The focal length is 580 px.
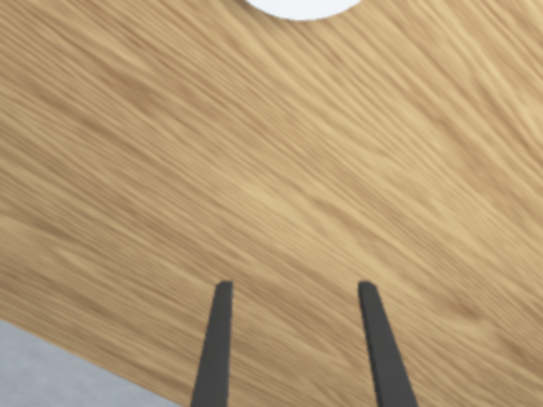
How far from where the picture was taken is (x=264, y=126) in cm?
44.7

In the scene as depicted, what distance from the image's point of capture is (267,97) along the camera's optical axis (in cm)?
43.1

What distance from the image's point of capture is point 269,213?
19.86 inches

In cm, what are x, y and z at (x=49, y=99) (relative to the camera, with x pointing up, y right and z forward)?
(7.8, -16.7, 43.1)

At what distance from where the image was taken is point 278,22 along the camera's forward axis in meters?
0.394

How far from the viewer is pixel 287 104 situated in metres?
0.435

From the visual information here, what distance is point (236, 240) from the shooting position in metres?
0.525

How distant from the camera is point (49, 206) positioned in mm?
499

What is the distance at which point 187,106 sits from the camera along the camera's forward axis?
435 millimetres

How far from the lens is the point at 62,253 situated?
1.757 ft
